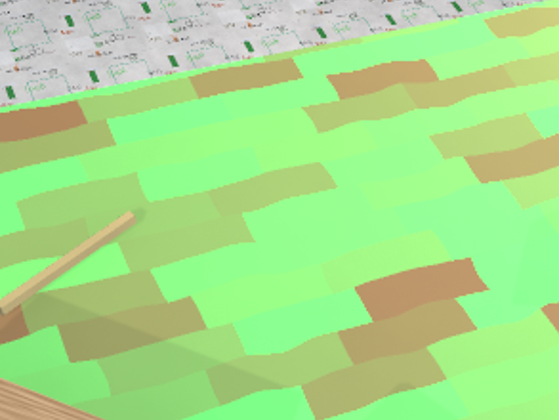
The spot at pixel (247,403) has a depth from the camera of 13in.
Measured in 3D, the distance from the spot at pixel (290,84) to the spot at pixel (151,304) is 5in.
Measured from the camera, the spot at pixel (151,304) is 13in away.
distance from the spot at pixel (422,350) to the spot at pixel (25,285) is roughly 6in
From the look of it, the spot at pixel (157,268) is 14in from the camera.
Between the spot at pixel (25,285) and the spot at pixel (71,25), the greater distance from the camera belongs to the spot at pixel (71,25).
The spot at pixel (422,350) has a depth from the camera of 14in.
The straight-line distance between the spot at pixel (247,403) and the spot at pixel (71,25) is 63in.
